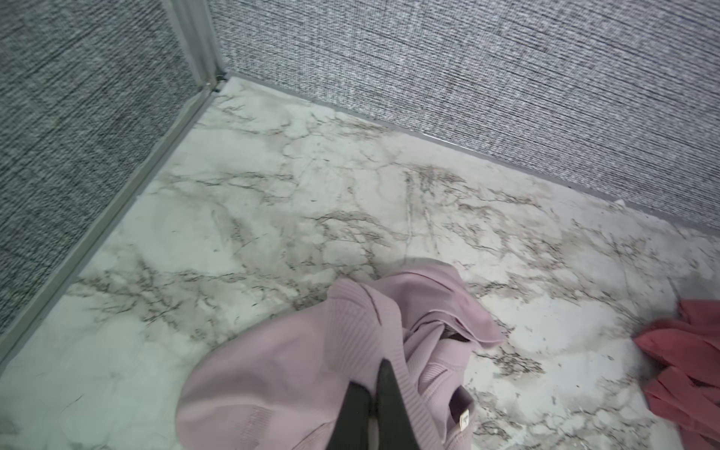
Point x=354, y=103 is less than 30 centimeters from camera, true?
No

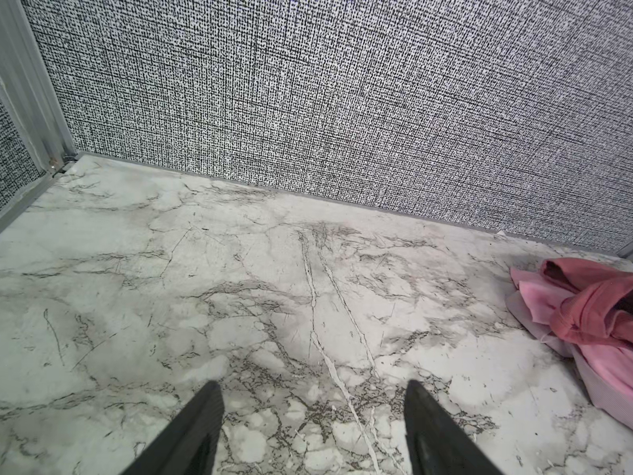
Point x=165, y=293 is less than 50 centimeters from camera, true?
Yes

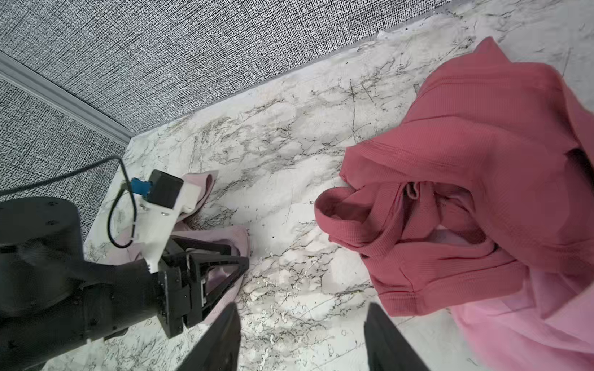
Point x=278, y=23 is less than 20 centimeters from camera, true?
No

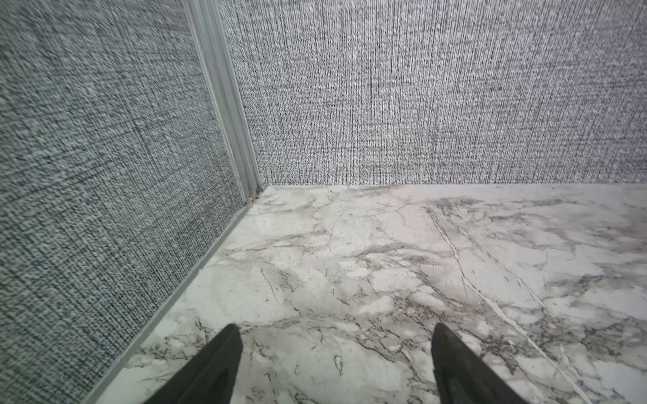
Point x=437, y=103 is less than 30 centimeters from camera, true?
No

